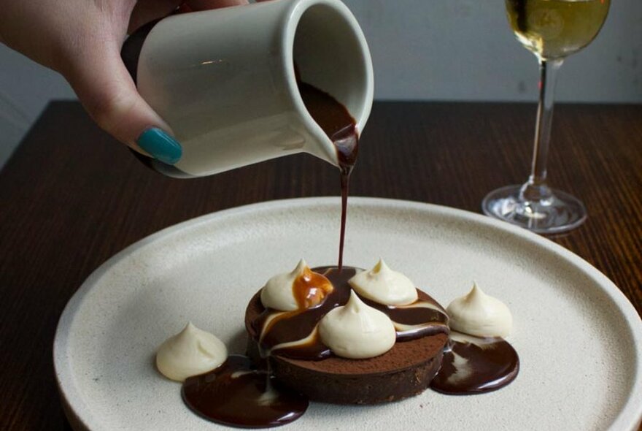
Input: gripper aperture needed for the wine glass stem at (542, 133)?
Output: 0.9 centimeters
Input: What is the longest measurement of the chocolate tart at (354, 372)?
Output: 8.6 centimeters
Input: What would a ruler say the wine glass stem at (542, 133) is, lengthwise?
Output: 8.8 centimeters
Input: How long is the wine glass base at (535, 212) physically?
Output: 6.4 centimeters
